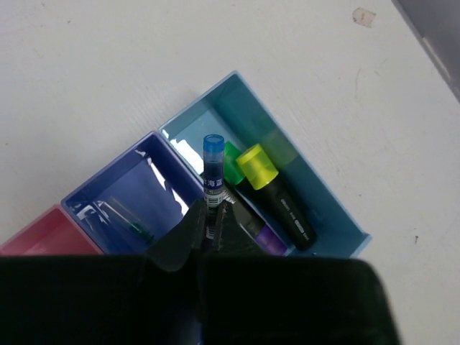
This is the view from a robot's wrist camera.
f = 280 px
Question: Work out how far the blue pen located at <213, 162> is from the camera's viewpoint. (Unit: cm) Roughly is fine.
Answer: 13 cm.

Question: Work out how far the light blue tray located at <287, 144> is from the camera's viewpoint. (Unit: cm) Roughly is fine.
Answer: 22 cm.

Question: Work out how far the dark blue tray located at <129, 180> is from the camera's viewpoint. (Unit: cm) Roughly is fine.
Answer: 25 cm.

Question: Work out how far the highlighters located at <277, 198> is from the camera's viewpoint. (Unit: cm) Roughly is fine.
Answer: 25 cm.

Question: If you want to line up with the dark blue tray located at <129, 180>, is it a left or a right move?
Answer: Left.

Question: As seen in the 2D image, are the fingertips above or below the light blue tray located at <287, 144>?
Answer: Below.

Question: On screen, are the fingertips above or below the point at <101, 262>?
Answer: Above.

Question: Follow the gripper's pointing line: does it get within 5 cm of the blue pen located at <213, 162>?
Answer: Yes.

